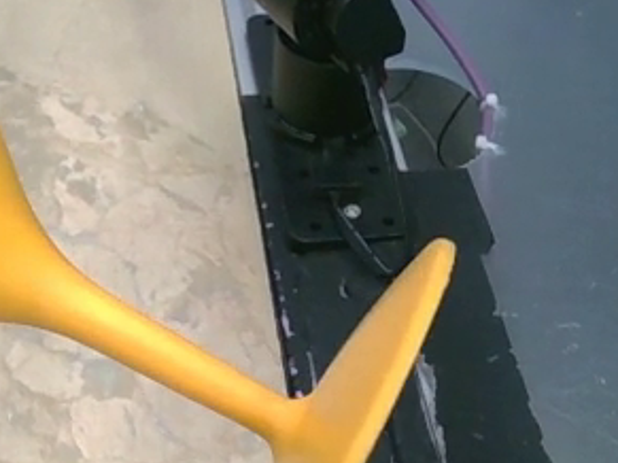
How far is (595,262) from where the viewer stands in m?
0.500

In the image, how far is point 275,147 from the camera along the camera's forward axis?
1.743 feet

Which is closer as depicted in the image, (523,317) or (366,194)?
(523,317)

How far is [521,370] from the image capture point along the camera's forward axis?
44.7 centimetres

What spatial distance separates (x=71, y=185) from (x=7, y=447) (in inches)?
6.58

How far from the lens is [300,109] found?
51.5cm

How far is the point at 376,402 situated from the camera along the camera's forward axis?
4.35 inches

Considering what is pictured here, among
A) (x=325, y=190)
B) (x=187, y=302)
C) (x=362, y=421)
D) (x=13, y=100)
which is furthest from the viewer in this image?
(x=13, y=100)

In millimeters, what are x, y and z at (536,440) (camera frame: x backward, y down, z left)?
(-418, 98, -106)

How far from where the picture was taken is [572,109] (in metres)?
0.586

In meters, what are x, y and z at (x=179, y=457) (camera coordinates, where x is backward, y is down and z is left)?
(-0.406, 0.103, 0.059)

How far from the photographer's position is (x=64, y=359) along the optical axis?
437 mm

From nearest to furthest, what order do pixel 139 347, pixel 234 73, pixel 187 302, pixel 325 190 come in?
1. pixel 139 347
2. pixel 187 302
3. pixel 325 190
4. pixel 234 73

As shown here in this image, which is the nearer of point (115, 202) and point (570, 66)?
point (115, 202)

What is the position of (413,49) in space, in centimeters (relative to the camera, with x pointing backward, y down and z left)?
(-61.4, -11.7, -6.8)

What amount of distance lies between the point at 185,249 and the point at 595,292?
0.719 ft

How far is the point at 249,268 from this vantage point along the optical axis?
1.598 feet

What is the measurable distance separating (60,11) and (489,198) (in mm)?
312

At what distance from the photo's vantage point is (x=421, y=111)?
571 mm

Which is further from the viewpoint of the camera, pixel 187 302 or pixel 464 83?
pixel 464 83

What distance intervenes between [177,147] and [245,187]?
5.1 cm

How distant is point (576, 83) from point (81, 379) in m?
0.369

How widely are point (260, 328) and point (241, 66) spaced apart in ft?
0.676
